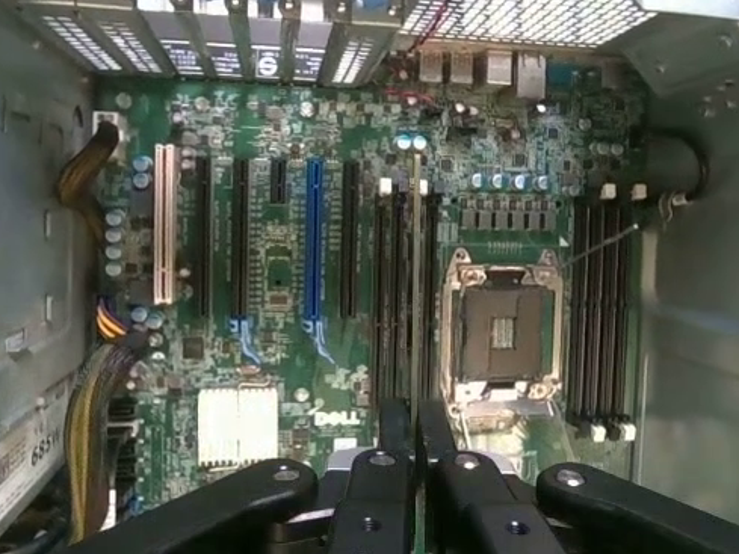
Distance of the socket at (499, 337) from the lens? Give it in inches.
14.5
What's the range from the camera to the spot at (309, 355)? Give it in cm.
35.1
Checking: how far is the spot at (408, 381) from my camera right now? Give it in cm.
35.9
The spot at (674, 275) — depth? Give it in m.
0.356
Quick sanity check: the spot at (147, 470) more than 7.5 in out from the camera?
Yep.
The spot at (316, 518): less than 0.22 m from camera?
Yep.
